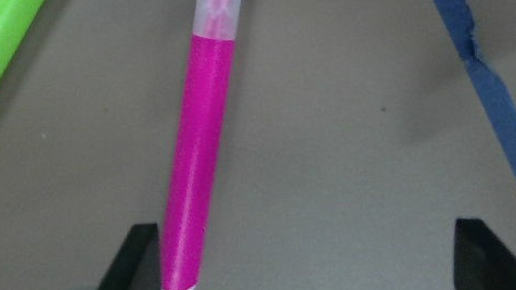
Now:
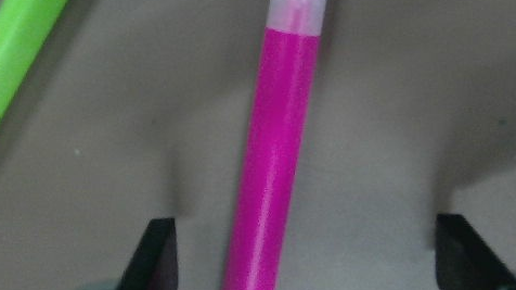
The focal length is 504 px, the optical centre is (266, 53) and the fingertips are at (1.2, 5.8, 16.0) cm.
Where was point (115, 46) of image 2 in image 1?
[75, 49]
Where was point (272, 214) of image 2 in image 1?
[197, 186]
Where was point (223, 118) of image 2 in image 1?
[161, 107]
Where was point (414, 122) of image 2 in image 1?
[313, 109]
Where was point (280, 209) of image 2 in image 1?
[204, 181]
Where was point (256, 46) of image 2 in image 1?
[186, 47]
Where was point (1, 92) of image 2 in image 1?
out of view
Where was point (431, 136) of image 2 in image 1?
[327, 121]
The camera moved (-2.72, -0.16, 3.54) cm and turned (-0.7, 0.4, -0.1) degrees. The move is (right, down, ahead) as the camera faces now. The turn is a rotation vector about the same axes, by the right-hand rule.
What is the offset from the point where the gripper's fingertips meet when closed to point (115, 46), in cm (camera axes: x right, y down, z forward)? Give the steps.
Match in image 1: (75, 49)
Lens distortion: small
Without the rotation = (75, 49) rotated by (0.7, -0.4, 0.1) degrees = (71, 42)
Parallax in x = 71 − 115 = -44 px
Pixels from centre = 71 − 266 = -195 px
Depth = (focal length × move right − pixels from centre × move ahead) / parallax = (504 × (-2.72) − (-195) × 3.54) / (-44) = (-1370.88 − (-690.3)) / (-44) = -680.58 / (-44) = 15.5 cm
Right of the camera = (x − centre x) × depth / focal length = (115 − 266) × 15.5 / 504 = -4.6 cm
Down from the camera = (y − centre y) × depth / focal length = (46 − 53) × 15.5 / 504 = -0.2 cm
Offset = (right, down, depth) − fingertips = (-4.6, -0.2, 15.5) − (1.2, 5.8, 16.0) = (-5.8, -6.0, -0.5) cm
Would the fingertips close on that exact spot? no
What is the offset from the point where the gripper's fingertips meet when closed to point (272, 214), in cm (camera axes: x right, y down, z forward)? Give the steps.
Match in image 1: (197, 186)
Lens distortion: small
Without the rotation = (197, 186) rotated by (0.7, -0.4, 0.1) degrees = (193, 179)
Parallax in x = 193 − 272 = -79 px
Pixels from centre = 193 − 266 = -73 px
Depth = (focal length × move right − pixels from centre × move ahead) / parallax = (504 × (-2.72) − (-73) × 3.54) / (-79) = (-1370.88 − (-258.42)) / (-79) = -1112.46 / (-79) = 14.1 cm
Right of the camera = (x − centre x) × depth / focal length = (272 − 266) × 14.1 / 504 = 0.2 cm
Down from the camera = (y − centre y) × depth / focal length = (214 − 53) × 14.1 / 504 = 4.5 cm
Offset = (right, down, depth) − fingertips = (0.2, 4.5, 14.1) − (1.2, 5.8, 16.0) = (-1.0, -1.3, -1.9) cm
Would the fingertips close on that exact spot? maybe
